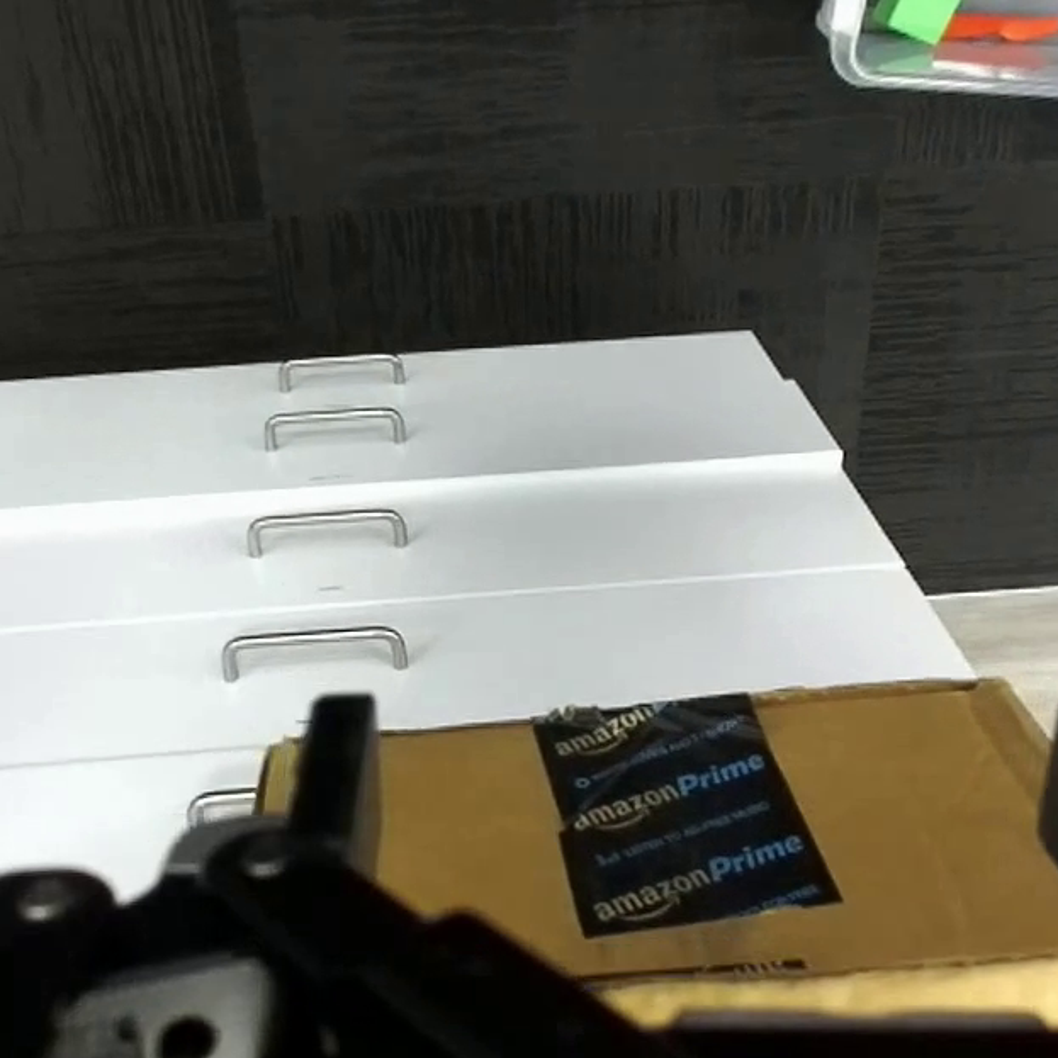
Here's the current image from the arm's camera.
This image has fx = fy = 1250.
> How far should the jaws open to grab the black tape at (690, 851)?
0.068 m
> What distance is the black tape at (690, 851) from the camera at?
0.343 m
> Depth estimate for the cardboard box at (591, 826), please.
0.354 m
